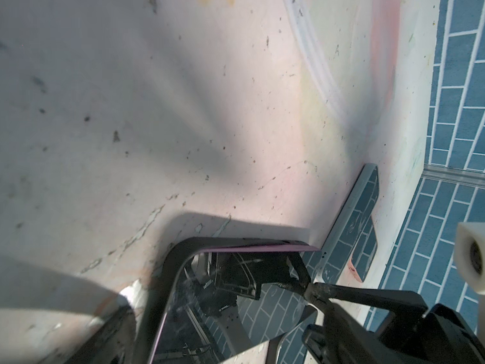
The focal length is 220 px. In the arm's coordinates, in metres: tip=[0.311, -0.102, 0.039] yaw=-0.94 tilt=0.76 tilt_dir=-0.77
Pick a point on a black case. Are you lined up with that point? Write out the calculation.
Black case: pixel (169, 261)
Where the gripper would land if lowered vertically: (194, 283)
Offset right in the image ≈ -0.010 m
Offset up in the image ≈ 0.016 m
Image right, in the arm's axes = (cos(yaw), sin(yaw)) = (cos(-0.94), sin(-0.94)) = (0.590, -0.808)
Image up, in the arm's axes = (-sin(yaw), cos(yaw)) = (0.808, 0.590)
Move = offset right * image right + offset up * image up = -0.010 * (0.590, -0.808) + 0.016 * (0.808, 0.590) = (0.007, 0.018) m
Target = tip + move = (0.311, -0.102) + (0.007, 0.018) = (0.318, -0.084) m
Distance to move = sqrt(0.007^2 + 0.018^2) = 0.019 m
Lined up (within 0.02 m)? 0.019 < 0.02, so yes
